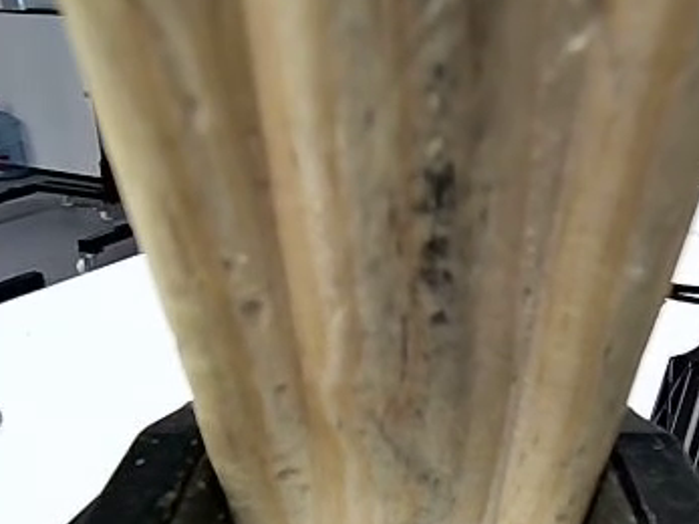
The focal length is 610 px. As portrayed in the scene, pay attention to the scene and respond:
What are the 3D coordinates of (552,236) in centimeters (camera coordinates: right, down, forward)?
(1.7, -0.2, 5.0)

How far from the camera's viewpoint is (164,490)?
64mm

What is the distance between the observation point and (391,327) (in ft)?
0.174

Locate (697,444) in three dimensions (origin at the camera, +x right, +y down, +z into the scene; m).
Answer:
(0.143, 0.074, 0.228)

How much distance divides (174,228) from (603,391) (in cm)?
4.2

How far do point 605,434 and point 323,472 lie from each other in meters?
0.029

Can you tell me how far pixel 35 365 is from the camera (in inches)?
16.38

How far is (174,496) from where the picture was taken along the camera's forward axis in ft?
0.207

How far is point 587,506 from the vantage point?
6.4cm

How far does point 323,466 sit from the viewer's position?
0.060 metres

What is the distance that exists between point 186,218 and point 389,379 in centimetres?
2.2

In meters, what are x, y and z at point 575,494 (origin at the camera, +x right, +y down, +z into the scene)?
(0.024, 0.025, 0.061)

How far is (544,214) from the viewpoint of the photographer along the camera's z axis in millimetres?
50

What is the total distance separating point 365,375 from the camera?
0.055 m

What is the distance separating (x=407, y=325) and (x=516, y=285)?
0.010 meters

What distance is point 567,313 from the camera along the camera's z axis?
0.052 metres
